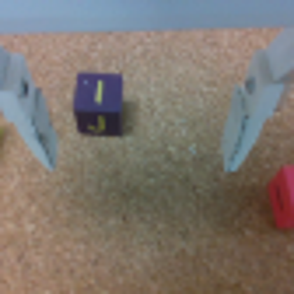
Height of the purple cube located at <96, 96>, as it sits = 38 millimeters
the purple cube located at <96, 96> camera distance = 268 millimeters
